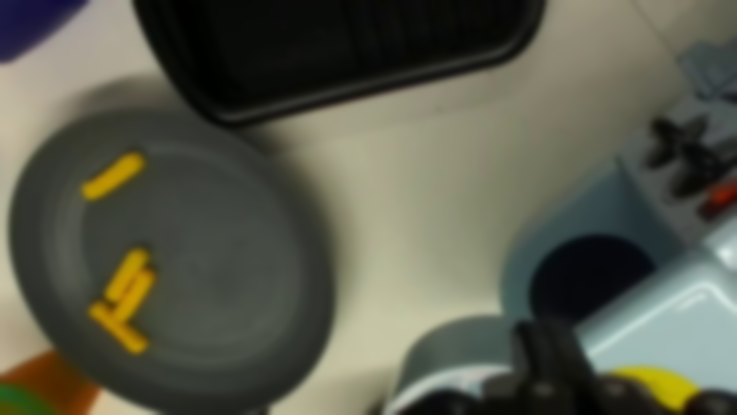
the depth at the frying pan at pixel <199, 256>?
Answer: 0.483 metres
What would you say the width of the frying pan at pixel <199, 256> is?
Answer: 0.251 metres
